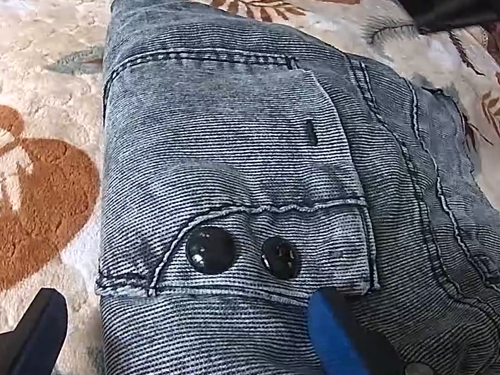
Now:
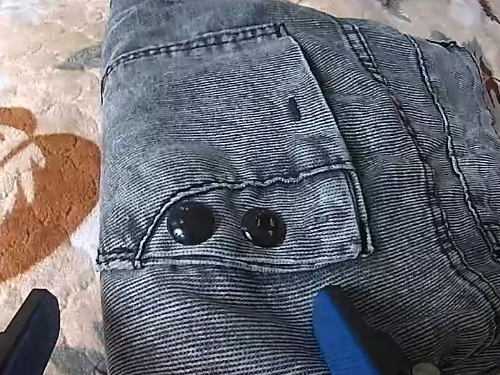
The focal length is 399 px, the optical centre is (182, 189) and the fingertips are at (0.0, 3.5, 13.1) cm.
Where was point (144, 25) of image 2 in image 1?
[152, 27]
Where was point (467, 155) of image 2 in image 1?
[454, 196]
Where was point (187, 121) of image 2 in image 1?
[201, 137]
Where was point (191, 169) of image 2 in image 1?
[209, 190]
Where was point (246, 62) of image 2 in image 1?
[260, 84]
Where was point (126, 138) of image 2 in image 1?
[135, 152]
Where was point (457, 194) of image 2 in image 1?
[449, 230]
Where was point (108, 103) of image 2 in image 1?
[114, 111]
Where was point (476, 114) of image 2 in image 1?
[457, 161]
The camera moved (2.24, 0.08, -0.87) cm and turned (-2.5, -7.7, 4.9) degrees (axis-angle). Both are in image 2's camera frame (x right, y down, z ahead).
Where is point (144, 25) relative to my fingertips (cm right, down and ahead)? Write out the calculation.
Match in image 1: (152, 27)
Lens distortion: noticeable, but triangulation still works here
Corrected for the turn = (152, 27) rotated by (2.5, 7.7, -4.9) degrees = (191, 8)
Disparity in x = 191 - 144 = 47 px
Pixels from centre = 191 - 182 = 9 px
Depth = (focal length × move right - pixels from centre × move ahead) / disparity = (399 × 2.24 - 9 × (-0.87)) / 47 = (893.76 - (-7.83)) / 47 = 901.59 / 47 = 19.2 cm
Right of the camera ≈ -2.0 cm
Down from the camera ≈ -8.4 cm
From the fingertips = (right, down, depth) - fingertips = (-2.0, -8.4, 19.2) - (0.0, 3.5, 13.1) = (-2.0, -11.9, 6.1) cm
Is that point where the fingertips would close? no
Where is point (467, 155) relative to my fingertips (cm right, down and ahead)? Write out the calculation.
Match in image 1: (454, 196)
Lens distortion: noticeable, but triangulation still works here
Corrected for the turn = (454, 196) rotated by (2.5, 7.7, -4.9) degrees = (540, 150)
Disparity in x = 540 - 467 = 73 px
Pixels from centre = 540 - 182 = 358 px
Depth = (focal length × move right - pixels from centre × move ahead) / disparity = (399 × 2.24 - 358 × (-0.87)) / 73 = (893.76 - (-311.46)) / 73 = 1205.22 / 73 = 16.5 cm
Right of the camera ≈ 14.5 cm
Down from the camera ≈ -1.7 cm
From the fingertips = (right, down, depth) - fingertips = (14.5, -1.7, 16.5) - (0.0, 3.5, 13.1) = (14.5, -5.2, 3.4) cm
Is that point where the fingertips would close? no
